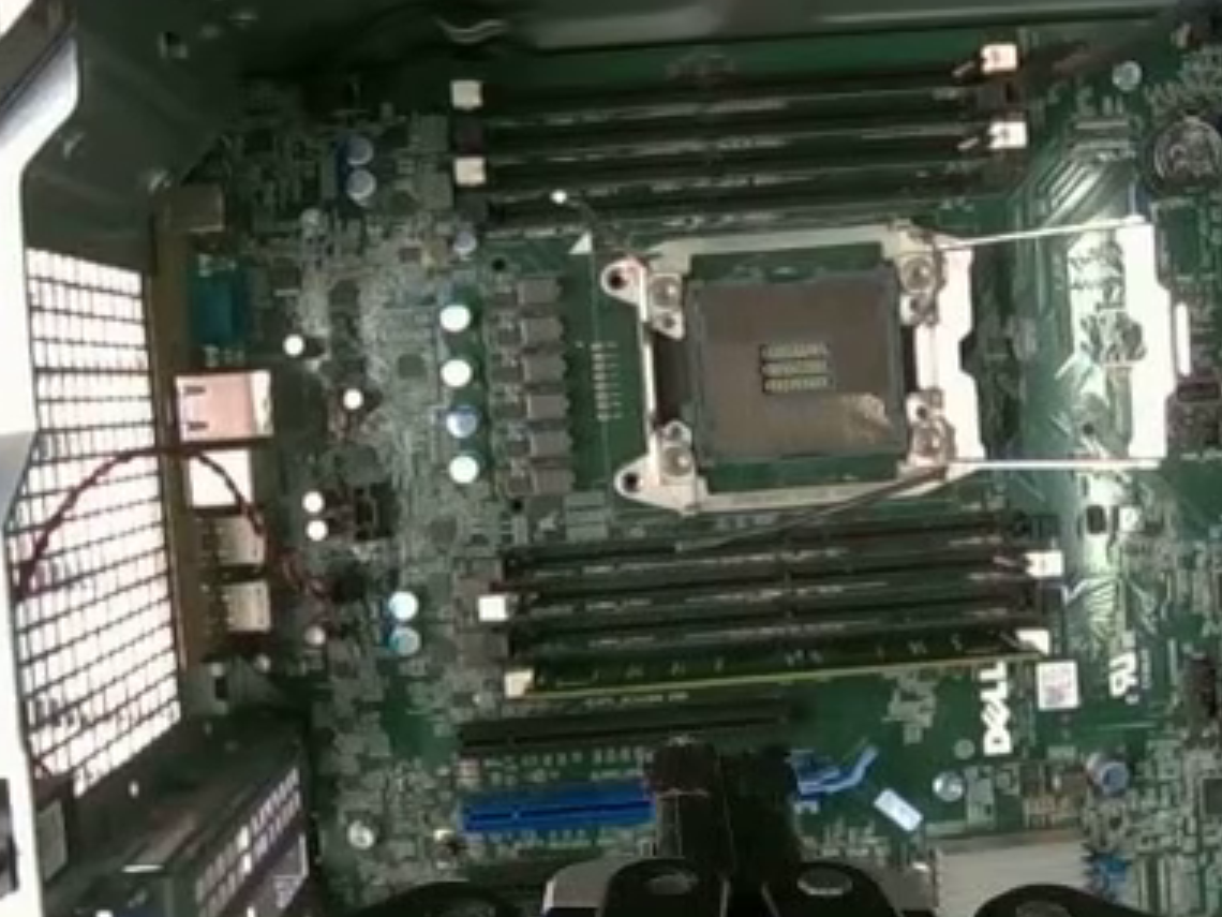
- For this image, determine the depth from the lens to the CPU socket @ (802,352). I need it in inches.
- About 13.8 in
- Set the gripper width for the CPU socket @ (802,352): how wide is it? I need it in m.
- About 0.086 m
